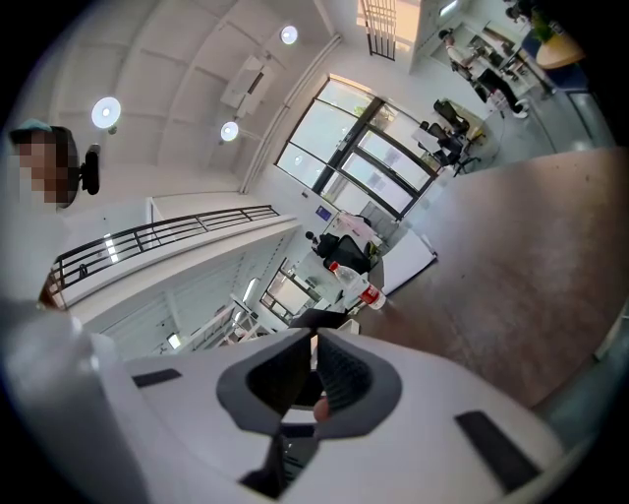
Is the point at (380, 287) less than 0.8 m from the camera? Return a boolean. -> True
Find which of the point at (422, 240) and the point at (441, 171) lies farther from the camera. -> That would be the point at (441, 171).
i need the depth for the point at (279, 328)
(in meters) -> The camera is 6.79 m from the point at (279, 328).
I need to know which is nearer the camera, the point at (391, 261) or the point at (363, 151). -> It's the point at (391, 261).
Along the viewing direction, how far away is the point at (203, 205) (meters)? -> It's roughly 3.15 m from the lens.
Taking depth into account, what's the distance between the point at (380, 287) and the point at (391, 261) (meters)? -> ~0.14 m
